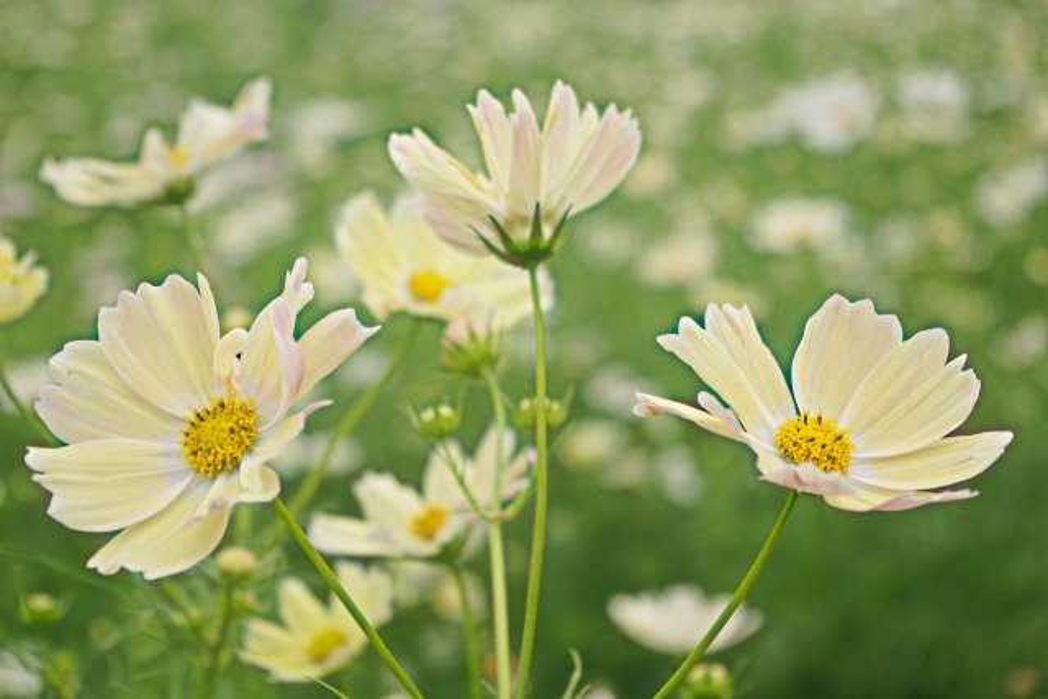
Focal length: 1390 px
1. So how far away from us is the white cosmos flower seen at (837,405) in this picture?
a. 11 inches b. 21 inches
a
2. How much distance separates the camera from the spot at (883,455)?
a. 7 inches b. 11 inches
b
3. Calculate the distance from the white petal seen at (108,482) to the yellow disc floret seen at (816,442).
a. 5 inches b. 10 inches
a
